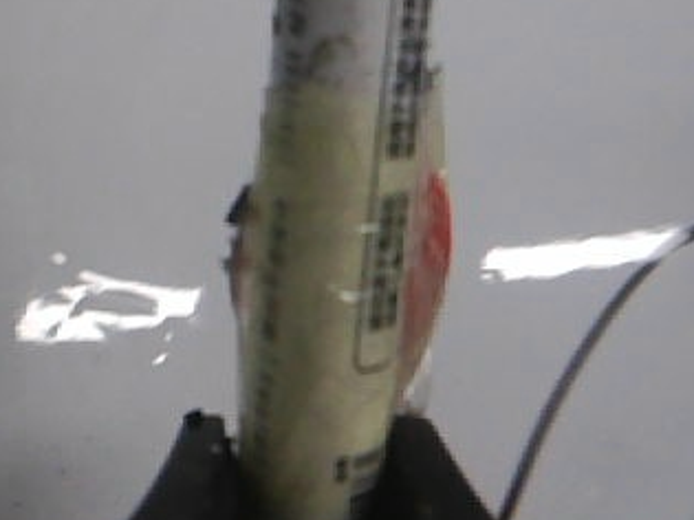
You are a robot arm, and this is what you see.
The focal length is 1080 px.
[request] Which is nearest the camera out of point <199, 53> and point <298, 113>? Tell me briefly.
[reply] It looks like point <298, 113> is nearer.
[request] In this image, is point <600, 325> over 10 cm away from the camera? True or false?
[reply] True.
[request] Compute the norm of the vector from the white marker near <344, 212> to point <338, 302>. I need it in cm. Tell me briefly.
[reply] It's about 0.8 cm.
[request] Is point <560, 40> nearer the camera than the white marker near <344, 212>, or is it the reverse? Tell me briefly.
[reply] The white marker near <344, 212> is closer.
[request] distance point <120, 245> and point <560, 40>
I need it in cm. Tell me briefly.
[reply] Just about 12.0 cm.
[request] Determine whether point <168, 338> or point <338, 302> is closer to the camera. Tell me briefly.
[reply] That's point <338, 302>.
